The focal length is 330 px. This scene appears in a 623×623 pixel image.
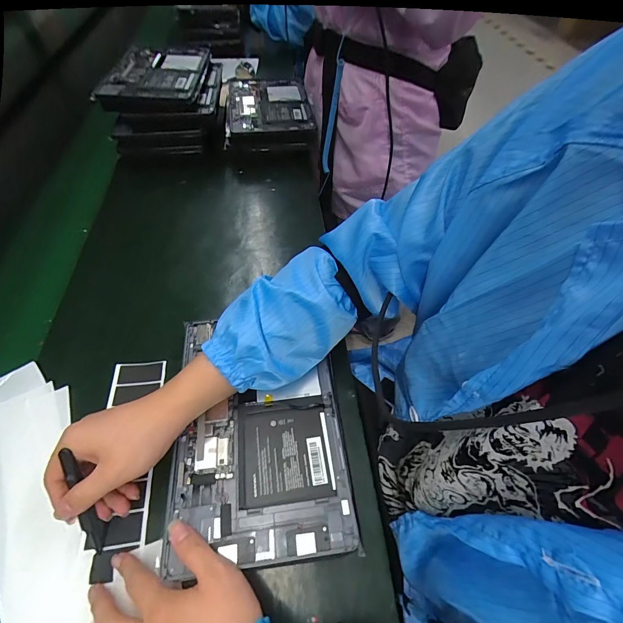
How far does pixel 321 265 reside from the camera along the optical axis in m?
0.325

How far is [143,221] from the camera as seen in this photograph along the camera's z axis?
1.920 ft

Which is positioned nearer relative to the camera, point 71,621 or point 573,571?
point 573,571

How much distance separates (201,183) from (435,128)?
0.475m

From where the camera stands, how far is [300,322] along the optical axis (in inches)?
12.57

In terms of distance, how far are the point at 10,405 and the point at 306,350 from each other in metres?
0.346

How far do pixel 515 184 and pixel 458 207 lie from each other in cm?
4.1

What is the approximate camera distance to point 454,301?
9.71 inches

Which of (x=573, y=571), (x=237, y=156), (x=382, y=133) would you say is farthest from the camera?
(x=237, y=156)

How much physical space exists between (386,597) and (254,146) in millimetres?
710

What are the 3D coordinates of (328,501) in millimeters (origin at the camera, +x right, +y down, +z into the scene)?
(15, 177, 305)

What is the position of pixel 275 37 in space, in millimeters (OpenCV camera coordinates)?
(-124, -946, 1133)

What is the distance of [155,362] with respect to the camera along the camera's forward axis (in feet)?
1.351

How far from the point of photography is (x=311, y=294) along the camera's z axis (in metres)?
0.310

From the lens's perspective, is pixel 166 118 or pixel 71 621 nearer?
pixel 71 621

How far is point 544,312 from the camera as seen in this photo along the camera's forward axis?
0.191 metres

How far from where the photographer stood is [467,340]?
0.816 feet

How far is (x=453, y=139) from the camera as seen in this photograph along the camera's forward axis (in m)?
0.705

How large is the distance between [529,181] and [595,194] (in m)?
0.038

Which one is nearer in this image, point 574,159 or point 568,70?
point 574,159

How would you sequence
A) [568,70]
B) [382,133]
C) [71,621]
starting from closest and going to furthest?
1. [568,70]
2. [71,621]
3. [382,133]

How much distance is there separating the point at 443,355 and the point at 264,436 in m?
0.193

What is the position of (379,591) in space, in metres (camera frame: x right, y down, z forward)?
(0.060, 0.244, 0.286)
